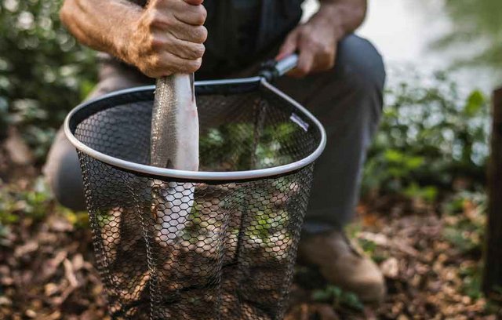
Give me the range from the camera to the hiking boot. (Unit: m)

1.84

